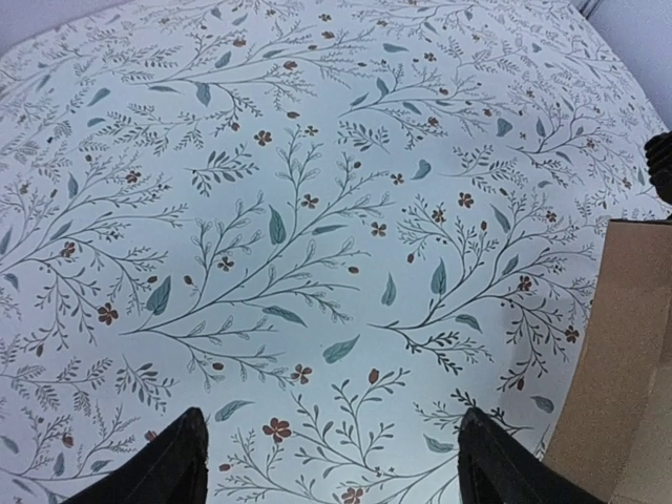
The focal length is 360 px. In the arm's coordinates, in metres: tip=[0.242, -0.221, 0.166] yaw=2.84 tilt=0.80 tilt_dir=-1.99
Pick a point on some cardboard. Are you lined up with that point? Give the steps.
Cardboard: at (628, 330)
Where the gripper would land if lowered vertically: (306, 396)
Gap right in the picture ≈ 0.166 m
Gap up in the picture ≈ 0.025 m
Picture right, in the arm's axes = (cos(yaw), sin(yaw)) = (cos(2.84), sin(2.84)) = (-0.955, 0.297)
Picture up, in the arm's axes = (-sin(yaw), cos(yaw)) = (-0.297, -0.955)
Move = gap right × picture right + gap up × picture up = 0.166 × (-0.955, 0.297) + 0.025 × (-0.297, -0.955) = (-0.166, 0.025) m
New position = tip + move = (0.242, -0.221) + (-0.166, 0.025) = (0.076, -0.196) m
Length of the move = √((-0.166)² + 0.025²) = 0.168 m
Lined up (within 0.02 m)? 0.168 ≥ 0.02, so no
